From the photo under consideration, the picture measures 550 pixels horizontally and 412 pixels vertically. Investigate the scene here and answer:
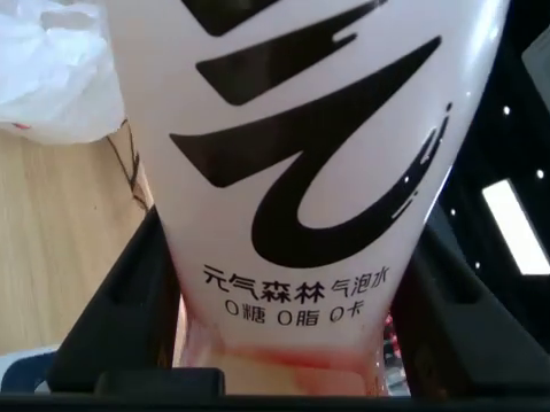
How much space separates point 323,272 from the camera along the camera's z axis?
7.2cm

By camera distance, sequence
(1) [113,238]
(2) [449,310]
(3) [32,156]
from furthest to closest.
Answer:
(1) [113,238] → (3) [32,156] → (2) [449,310]

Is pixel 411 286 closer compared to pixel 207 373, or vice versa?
pixel 207 373

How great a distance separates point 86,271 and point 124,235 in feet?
0.340

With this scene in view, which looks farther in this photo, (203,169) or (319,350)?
(319,350)

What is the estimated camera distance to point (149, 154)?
0.215ft

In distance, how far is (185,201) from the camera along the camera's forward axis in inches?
2.66

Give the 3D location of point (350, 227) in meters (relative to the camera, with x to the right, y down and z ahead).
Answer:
(0.013, 0.004, 0.067)

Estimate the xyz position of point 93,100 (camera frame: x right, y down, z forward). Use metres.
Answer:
(-0.134, -0.078, 0.266)

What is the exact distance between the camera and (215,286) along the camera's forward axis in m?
0.078

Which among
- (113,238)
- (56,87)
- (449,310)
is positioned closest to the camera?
(449,310)

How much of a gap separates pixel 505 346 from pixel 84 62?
26.2 centimetres

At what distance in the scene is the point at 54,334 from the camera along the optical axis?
258 millimetres

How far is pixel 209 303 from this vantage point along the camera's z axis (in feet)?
0.273

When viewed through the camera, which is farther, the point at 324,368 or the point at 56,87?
the point at 56,87

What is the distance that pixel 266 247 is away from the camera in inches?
2.70

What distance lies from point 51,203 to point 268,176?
0.311 m

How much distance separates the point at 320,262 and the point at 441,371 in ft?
0.107

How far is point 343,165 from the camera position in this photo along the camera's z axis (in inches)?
2.34

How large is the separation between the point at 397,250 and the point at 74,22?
289 mm

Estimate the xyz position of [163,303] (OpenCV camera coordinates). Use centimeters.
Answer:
(-2.6, 2.2, 8.3)

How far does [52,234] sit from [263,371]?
0.892 feet

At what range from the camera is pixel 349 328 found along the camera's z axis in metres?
0.085
